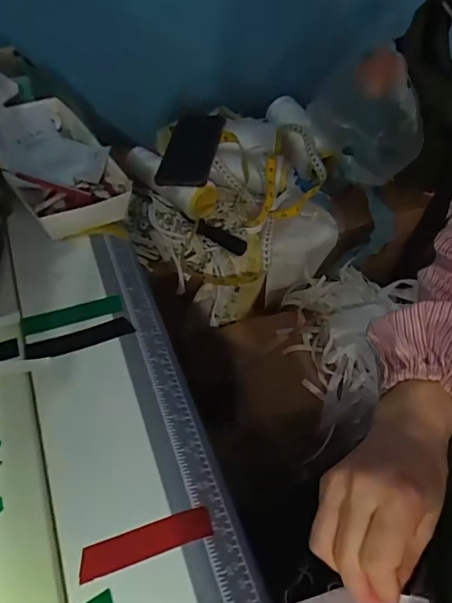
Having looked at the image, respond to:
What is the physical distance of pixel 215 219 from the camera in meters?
0.718

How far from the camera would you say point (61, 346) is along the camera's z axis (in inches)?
13.72

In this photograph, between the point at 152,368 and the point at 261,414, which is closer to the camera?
the point at 152,368

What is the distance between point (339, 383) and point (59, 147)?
46.3 centimetres

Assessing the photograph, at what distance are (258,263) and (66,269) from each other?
33.8 centimetres

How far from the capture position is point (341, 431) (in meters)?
0.660

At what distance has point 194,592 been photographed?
0.826 ft

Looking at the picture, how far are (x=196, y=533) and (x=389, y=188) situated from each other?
61.9 cm

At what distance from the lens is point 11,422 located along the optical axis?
0.309 metres

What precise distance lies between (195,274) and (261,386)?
19.3 centimetres

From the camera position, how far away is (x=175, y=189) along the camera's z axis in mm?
688

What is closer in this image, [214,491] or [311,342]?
[214,491]

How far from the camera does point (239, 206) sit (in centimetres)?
71.8

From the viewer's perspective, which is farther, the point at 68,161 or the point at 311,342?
the point at 311,342

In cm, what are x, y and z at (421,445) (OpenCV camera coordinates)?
(13.1, 9.7, 31.3)

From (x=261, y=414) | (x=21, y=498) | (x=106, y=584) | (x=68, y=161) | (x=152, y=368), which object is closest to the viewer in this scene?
(x=106, y=584)

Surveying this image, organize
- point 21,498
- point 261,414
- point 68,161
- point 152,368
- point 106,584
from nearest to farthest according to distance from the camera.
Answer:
1. point 106,584
2. point 21,498
3. point 152,368
4. point 68,161
5. point 261,414

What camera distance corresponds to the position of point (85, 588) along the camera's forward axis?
0.251 metres

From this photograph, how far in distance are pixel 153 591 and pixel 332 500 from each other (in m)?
0.120

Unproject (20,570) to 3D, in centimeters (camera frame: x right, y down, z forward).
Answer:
(-11.2, 14.7, 25.4)

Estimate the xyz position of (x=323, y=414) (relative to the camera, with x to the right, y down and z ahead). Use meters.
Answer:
(0.139, 0.162, 0.668)

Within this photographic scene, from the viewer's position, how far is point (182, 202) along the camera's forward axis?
2.324ft

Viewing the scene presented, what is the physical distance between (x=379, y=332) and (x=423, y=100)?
1.522 feet
